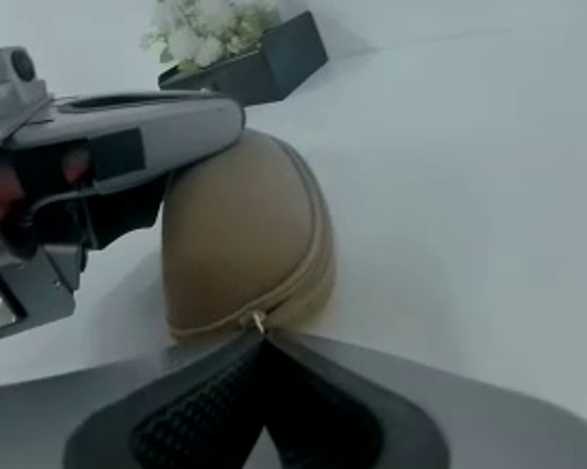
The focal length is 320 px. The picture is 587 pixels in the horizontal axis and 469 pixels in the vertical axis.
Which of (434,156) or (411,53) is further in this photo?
(411,53)

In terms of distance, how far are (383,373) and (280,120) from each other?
0.966 feet

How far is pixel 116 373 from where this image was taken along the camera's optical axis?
0.246ft

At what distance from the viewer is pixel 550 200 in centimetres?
13.8

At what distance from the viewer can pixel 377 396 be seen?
0.074m

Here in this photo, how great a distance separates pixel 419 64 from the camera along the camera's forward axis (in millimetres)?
308

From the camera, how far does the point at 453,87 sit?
248 millimetres

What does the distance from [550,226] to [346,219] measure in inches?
4.16

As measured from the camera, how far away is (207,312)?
12.5cm

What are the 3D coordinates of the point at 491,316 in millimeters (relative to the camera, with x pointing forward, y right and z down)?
(118, 78, 34)

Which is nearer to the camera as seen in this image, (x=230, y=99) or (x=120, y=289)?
(x=230, y=99)

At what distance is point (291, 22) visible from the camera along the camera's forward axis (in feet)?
1.194

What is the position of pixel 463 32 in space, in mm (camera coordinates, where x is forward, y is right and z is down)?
(322, 218, -240)

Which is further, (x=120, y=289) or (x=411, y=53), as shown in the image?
(x=411, y=53)

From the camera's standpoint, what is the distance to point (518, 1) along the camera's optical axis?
0.263 metres

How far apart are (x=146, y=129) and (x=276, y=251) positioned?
0.247ft

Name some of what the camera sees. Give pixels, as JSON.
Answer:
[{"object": "tan glasses case", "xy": [249, 230]}]

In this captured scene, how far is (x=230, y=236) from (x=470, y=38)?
14.84 inches
